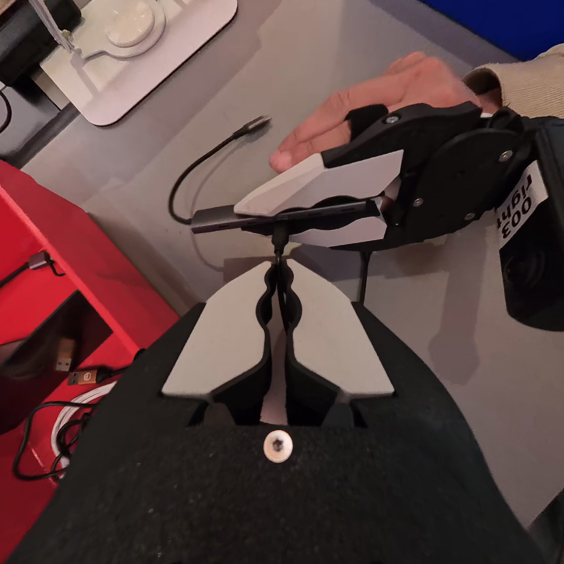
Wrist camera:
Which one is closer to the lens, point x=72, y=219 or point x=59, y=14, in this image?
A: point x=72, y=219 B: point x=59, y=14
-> A
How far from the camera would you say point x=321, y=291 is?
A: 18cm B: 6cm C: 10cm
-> C
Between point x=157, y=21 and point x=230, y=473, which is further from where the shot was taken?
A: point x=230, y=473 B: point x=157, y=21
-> B
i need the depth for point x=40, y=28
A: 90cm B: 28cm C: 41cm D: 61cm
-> B
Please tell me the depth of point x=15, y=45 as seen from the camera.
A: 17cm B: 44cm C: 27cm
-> C
